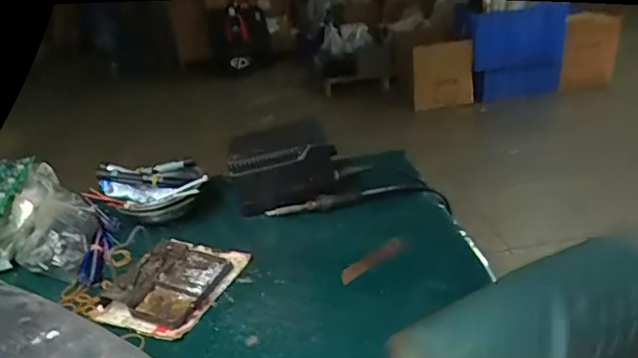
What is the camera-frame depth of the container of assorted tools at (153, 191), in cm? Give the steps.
Edge pixels: (82, 193), (202, 187)
Actual size parallel to the image plane ≈ 16.8 cm
Apparent size = √((202 - 82)² + (193 - 187)²) = 120 px
Focal length ≈ 510 px
Depth = focal length · actual size / apparent size = 510 · 16.8 / 120 = 71.4 cm
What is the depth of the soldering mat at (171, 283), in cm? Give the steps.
Edge pixels: (91, 316), (250, 254)
Actual size parallel to the image plane ≈ 19.5 cm
Apparent size = √((250 - 91)² + (316 - 254)²) = 171 px
Depth = focal length · actual size / apparent size = 510 · 19.5 / 171 = 58.2 cm
